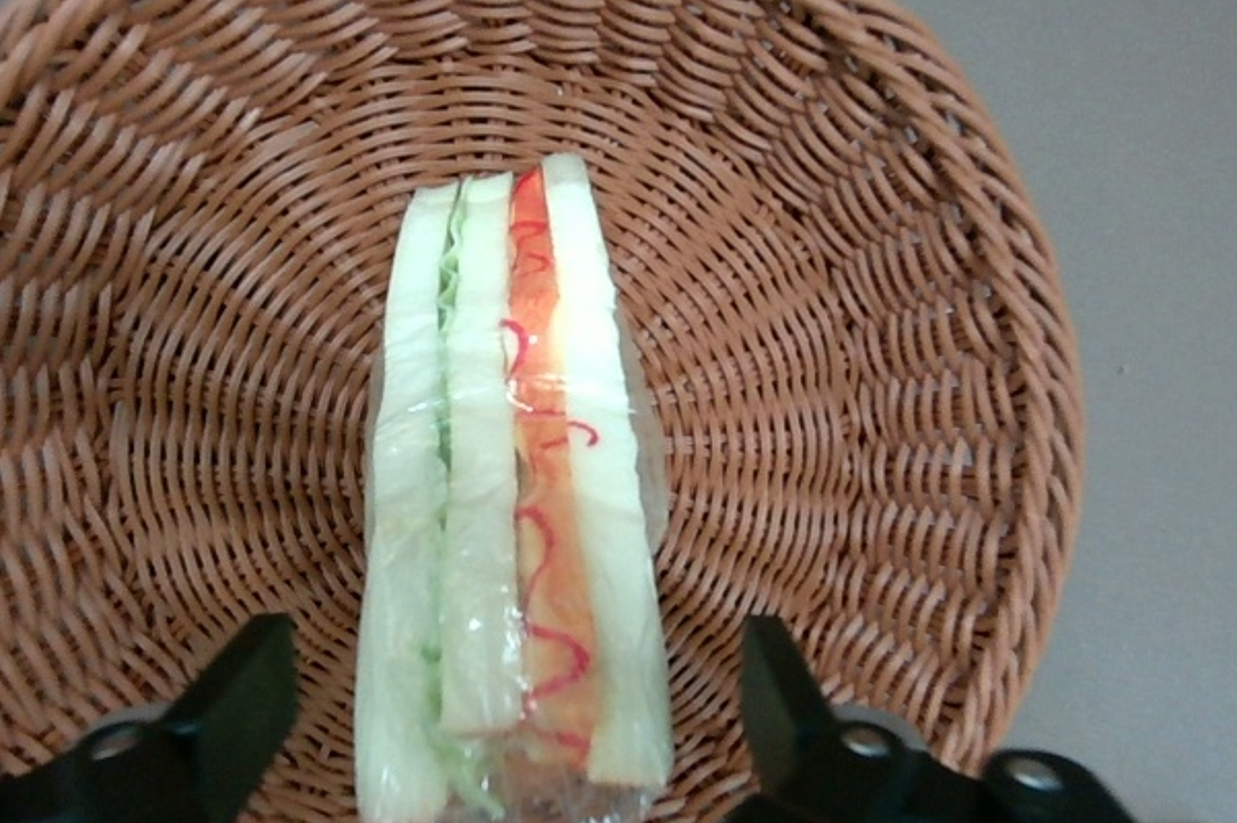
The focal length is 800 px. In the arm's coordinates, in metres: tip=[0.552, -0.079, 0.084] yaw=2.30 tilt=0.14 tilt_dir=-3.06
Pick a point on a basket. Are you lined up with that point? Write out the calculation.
Basket: at (147, 289)
Where the gripper would land: (524, 636)
Gap right in the picture ≈ -0.101 m
Gap up in the picture ≈ 0.076 m
Picture right, in the arm's axes = (cos(yaw), sin(yaw)) = (cos(2.30), sin(2.30)) = (-0.666, 0.746)
Picture up, in the arm's axes = (-sin(yaw), cos(yaw)) = (-0.746, -0.666)
Move = gap right * picture right + gap up * picture up = -0.101 * (-0.666, 0.746) + 0.076 * (-0.746, -0.666) = (0.011, -0.126) m
Goal = tip + move = (0.552, -0.079) + (0.011, -0.126) = (0.563, -0.205) m
Distance to move = sqrt(0.011^2 + (-0.126)^2) = 0.126 m
Lined up (within 0.02 m)? 0.126 >= 0.02, so no
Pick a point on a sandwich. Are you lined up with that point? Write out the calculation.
Sandwich: at (517, 515)
Where the gripper would land: (524, 636)
Gap right in the picture ≈ -0.001 m
Gap up in the picture ≈ 0.030 m
Picture right, in the arm's axes = (cos(yaw), sin(yaw)) = (cos(2.30), sin(2.30)) = (-0.666, 0.746)
Picture up, in the arm's axes = (-sin(yaw), cos(yaw)) = (-0.746, -0.666)
Move = gap right * picture right + gap up * picture up = -0.001 * (-0.666, 0.746) + 0.030 * (-0.746, -0.666) = (-0.022, -0.021) m
Goal = tip + move = (0.552, -0.079) + (-0.022, -0.021) = (0.530, -0.100) m
Distance to move = sqrt((-0.022)^2 + (-0.021)^2) = 0.030 m
Lined up (within 0.02 m)? 0.030 >= 0.02, so no
